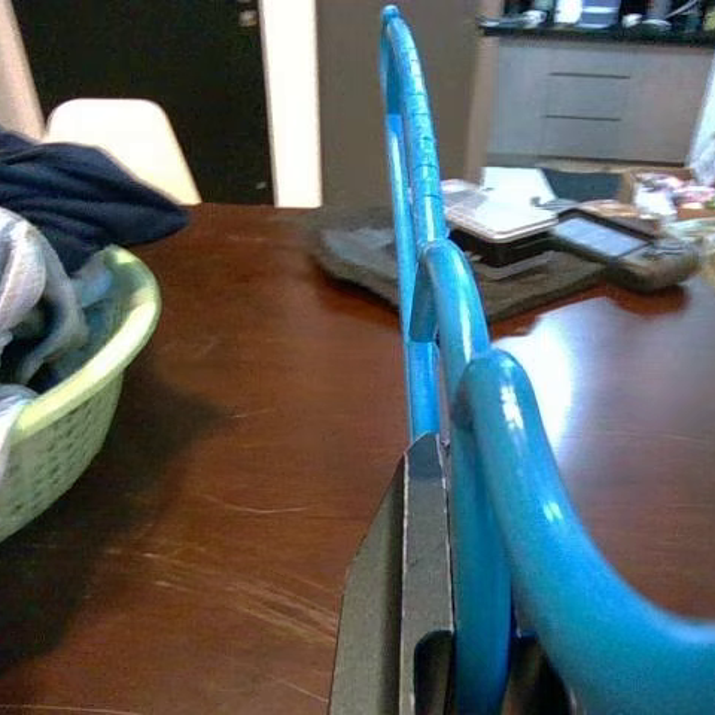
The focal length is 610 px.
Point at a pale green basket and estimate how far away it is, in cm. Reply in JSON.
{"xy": [60, 432], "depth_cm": 26.7}
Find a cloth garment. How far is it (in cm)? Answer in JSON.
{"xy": [69, 189], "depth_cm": 29.8}
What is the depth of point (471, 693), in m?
0.066
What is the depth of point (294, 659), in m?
0.258
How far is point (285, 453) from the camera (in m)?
0.361
